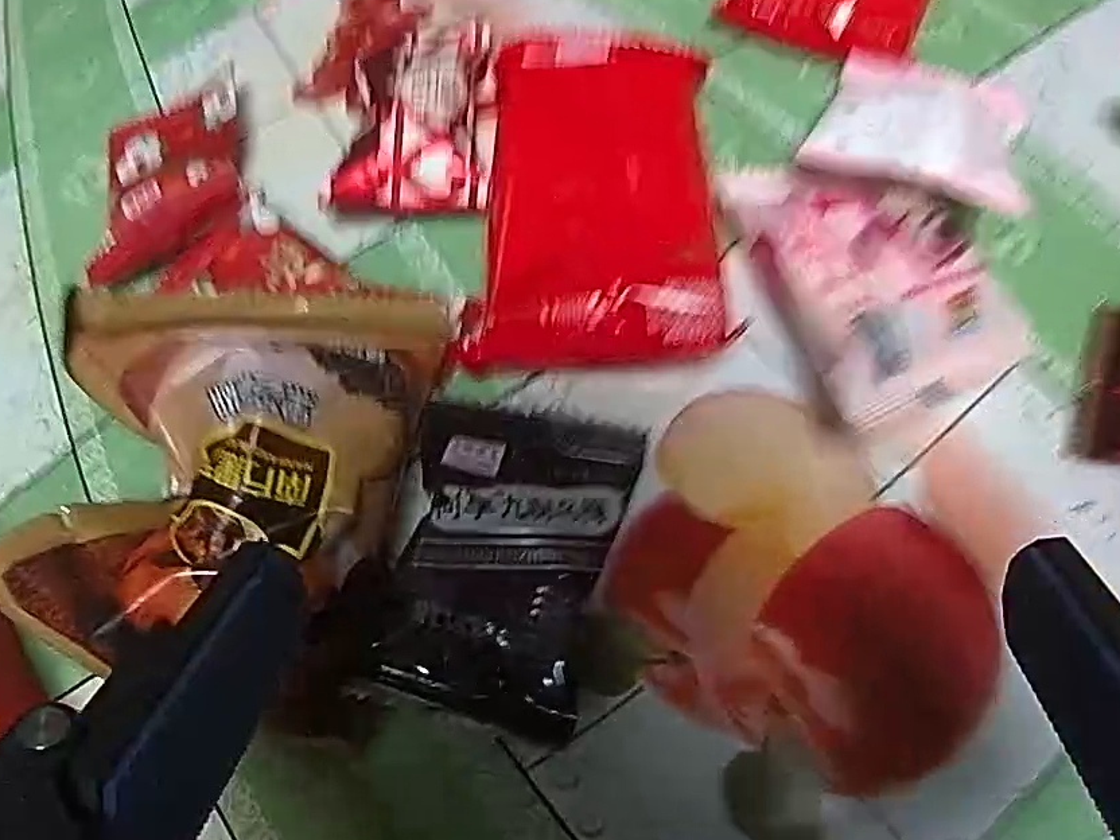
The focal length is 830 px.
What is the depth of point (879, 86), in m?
0.210
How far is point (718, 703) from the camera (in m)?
0.143
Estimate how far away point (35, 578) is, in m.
0.122
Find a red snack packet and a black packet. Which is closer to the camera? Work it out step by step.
Red snack packet: pixel (599, 228), depth ≈ 18.6 cm
Black packet: pixel (479, 603), depth ≈ 14.3 cm
Compare the depths: 14.3 < 18.6
Closer to the camera: black packet
